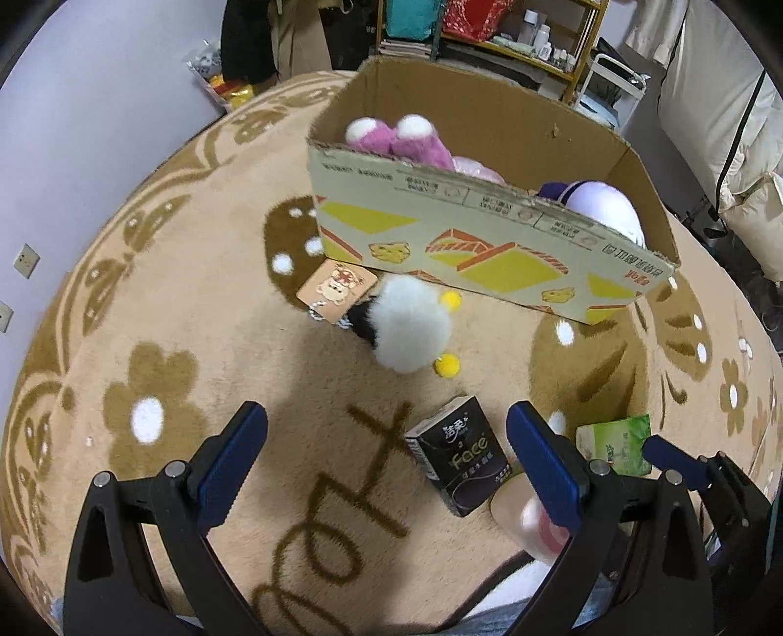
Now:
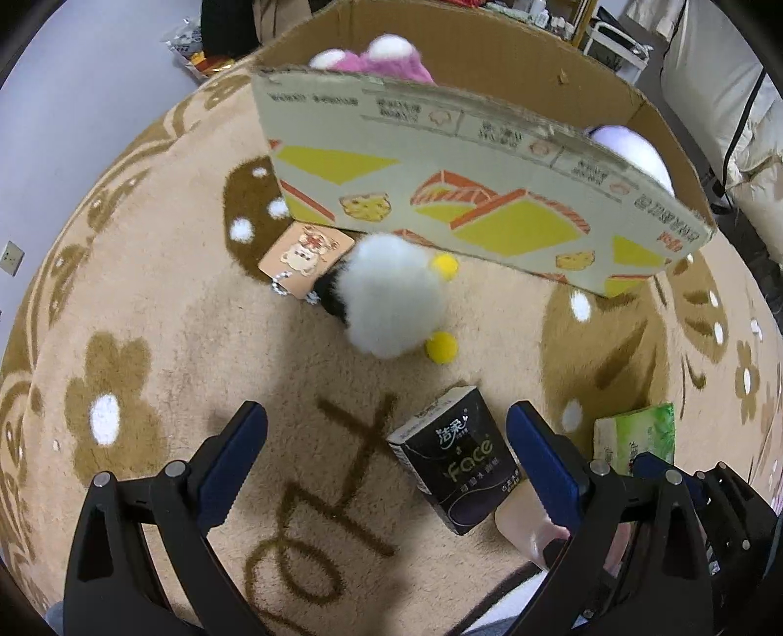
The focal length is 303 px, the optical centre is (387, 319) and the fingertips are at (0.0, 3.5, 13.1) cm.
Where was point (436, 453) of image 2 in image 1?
[443, 445]
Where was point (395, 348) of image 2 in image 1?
[411, 365]
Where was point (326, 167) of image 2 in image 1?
[361, 221]
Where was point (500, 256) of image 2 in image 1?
[497, 292]
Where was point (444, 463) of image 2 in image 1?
[449, 454]
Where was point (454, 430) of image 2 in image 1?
[457, 428]
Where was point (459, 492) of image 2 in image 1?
[460, 478]
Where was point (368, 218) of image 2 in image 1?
[390, 260]
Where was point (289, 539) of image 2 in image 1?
[317, 523]
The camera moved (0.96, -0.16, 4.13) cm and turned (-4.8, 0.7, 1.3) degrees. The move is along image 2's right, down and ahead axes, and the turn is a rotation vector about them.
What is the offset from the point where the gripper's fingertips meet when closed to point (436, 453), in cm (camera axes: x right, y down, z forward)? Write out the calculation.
In image 1: (443, 445)
Lens distortion: small
With the camera's turn undone = (443, 445) rotated by (4.8, -0.7, -1.3) degrees = (440, 415)
Disparity in y = 415 − 453 = -38 px
Pixels from centre = 415 − 319 = 96 px
Depth = (focal length × move down − pixels from centre × move ahead) / disparity = (303 × (-0.16) − 96 × 4.13) / (-38) = (-48.48 − 396.48) / (-38) = -444.96 / (-38) = 11.7 cm
Right of the camera ≈ 2.1 cm
Down from the camera ≈ 5.6 cm
Offset = (right, down, depth) − fingertips = (2.1, 5.6, 11.7) − (0.0, 3.5, 13.1) = (2.1, 2.1, -1.4) cm
Between the fingers? maybe
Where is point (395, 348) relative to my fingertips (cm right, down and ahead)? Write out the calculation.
In image 1: (411, 365)
Lens distortion: too large to triangulate
Estimated depth ≈ 14.2 cm
Right of the camera = (x − centre x) × depth / focal length = (395 − 387) × 14.2 / 303 = 0.4 cm
Down from the camera = (y − centre y) × depth / focal length = (348 − 319) × 14.2 / 303 = 1.4 cm
Offset = (right, down, depth) − fingertips = (0.4, 1.4, 14.2) − (0.0, 3.5, 13.1) = (0.4, -2.1, 1.1) cm
Between the fingers? no
